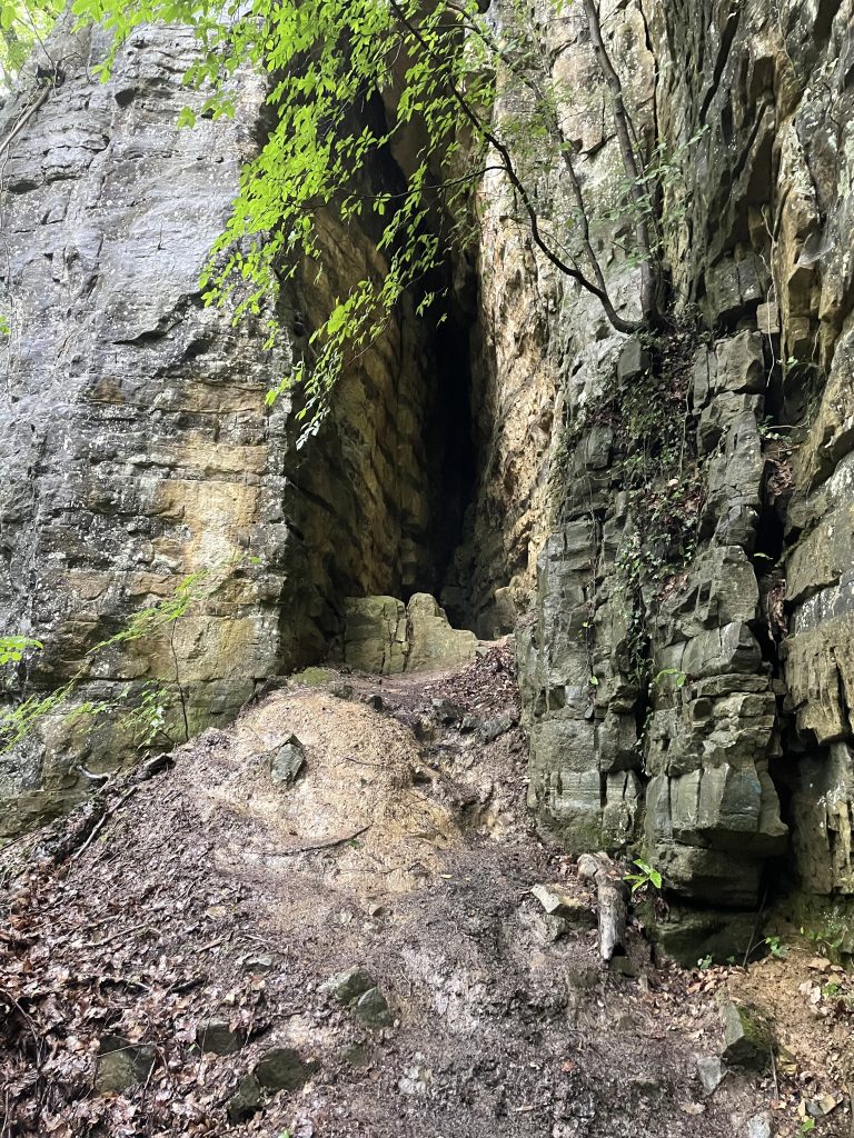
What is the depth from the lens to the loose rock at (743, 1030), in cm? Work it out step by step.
Opposite edges: (746, 1004), (746, 1068)
Actual size parallel to the image plane ≈ 36.9 cm
Apparent size = 1068 − 1004 = 64 px
Focal length ≈ 670 px
Distance from the camera = focal length × actual size ÷ apparent size = 670 × 36.9 ÷ 64 = 386.3 cm
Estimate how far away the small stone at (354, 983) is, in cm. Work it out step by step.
Opposite edges: (331, 998), (368, 971)
Actual size parallel to the image plane ≈ 30.0 cm
Apparent size = √((368 − 331)² + (998 − 971)²) = 46 px
Distance from the camera = focal length × actual size ÷ apparent size = 670 × 30.0 ÷ 46 = 437.0 cm
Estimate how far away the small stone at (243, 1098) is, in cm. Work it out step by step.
Opposite edges: (259, 1085), (228, 1119)
Actual size parallel to the image plane ≈ 26.5 cm
Apparent size = √((259 − 228)² + (1119 − 1085)²) = 46 px
Distance from the camera = focal length × actual size ÷ apparent size = 670 × 26.5 ÷ 46 = 386.0 cm
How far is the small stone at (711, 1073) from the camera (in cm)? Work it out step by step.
Opposite edges: (709, 1056), (709, 1095)
Actual size parallel to the image plane ≈ 22.4 cm
Apparent size = 1095 − 1056 = 39 px
Distance from the camera = focal length × actual size ÷ apparent size = 670 × 22.4 ÷ 39 = 384.8 cm
